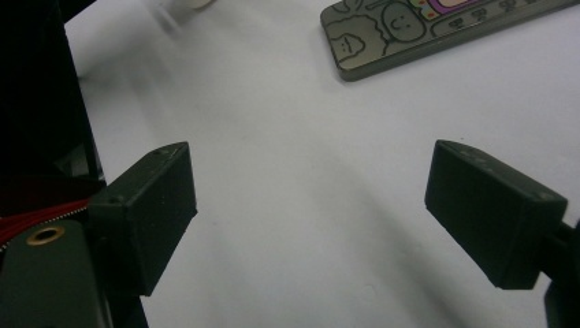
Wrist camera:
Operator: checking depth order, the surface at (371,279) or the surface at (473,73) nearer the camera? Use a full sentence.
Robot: Between the surface at (371,279) and the surface at (473,73), the lens is nearest to the surface at (371,279).
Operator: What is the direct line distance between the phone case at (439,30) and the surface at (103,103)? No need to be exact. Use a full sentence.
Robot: The segment joining the phone case at (439,30) and the surface at (103,103) has a length of 31 centimetres.
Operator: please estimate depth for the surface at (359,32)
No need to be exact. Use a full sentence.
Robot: From the lens, the surface at (359,32) is about 21 centimetres away.
